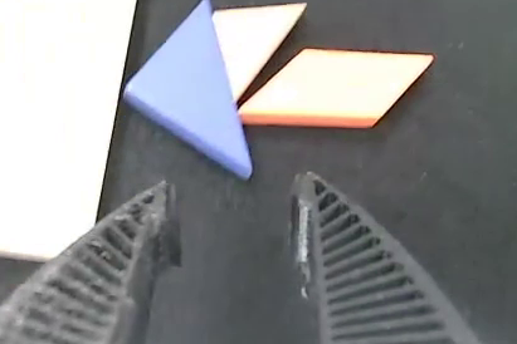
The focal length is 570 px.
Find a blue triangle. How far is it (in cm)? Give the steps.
Position in the image: (180, 88)
Edges: (139, 110), (230, 87)
Size in the image = sqrt((230 - 139)^2 + (110 - 87)^2) = 94 px
Real size: about 3.1 cm
Distance = focal length * real size / size in the image = 570 * 3.1 / 94 = 18.8 cm
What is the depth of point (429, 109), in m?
0.205
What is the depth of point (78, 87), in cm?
18.2
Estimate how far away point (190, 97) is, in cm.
18.3
